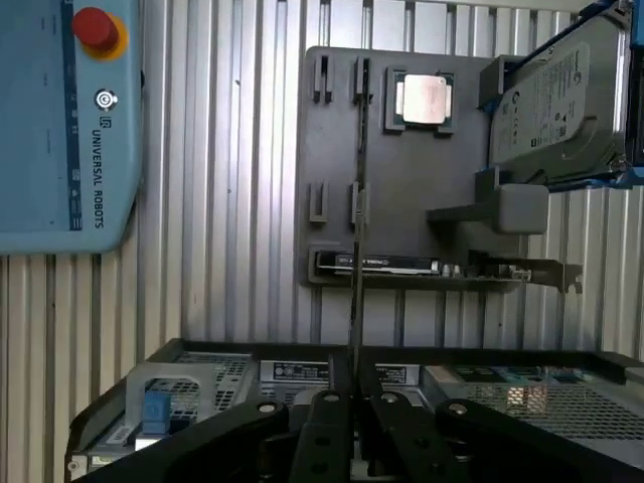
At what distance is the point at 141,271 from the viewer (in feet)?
1.17

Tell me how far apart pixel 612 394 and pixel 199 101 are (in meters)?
0.42

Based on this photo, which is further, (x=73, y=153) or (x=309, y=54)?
(x=309, y=54)

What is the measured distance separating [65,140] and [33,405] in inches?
9.37

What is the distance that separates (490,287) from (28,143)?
423 millimetres

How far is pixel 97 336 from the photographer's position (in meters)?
0.35

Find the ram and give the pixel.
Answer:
[356, 302]

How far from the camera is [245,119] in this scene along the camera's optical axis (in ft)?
1.18

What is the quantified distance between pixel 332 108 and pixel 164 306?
0.772 feet

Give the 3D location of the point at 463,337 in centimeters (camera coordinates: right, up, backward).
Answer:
(13.6, -8.8, -37.8)

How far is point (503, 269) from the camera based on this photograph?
308 millimetres

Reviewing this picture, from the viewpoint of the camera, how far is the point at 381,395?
112mm

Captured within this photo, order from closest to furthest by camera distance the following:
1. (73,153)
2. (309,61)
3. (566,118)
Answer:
(566,118), (73,153), (309,61)

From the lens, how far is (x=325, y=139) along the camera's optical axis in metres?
0.36

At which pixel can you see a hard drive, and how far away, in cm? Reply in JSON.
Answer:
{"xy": [552, 101], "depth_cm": 27.5}

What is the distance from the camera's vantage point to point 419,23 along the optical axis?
0.37m

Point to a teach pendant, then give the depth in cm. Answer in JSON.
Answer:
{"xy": [65, 121], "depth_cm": 31.9}

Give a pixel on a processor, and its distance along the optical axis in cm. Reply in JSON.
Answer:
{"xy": [423, 101], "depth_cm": 34.7}

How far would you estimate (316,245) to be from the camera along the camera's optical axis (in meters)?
0.35

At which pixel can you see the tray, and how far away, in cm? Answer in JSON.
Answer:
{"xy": [331, 150], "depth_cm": 35.7}

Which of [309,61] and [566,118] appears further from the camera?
[309,61]

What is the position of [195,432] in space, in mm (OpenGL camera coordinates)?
(-28, -41, -87)
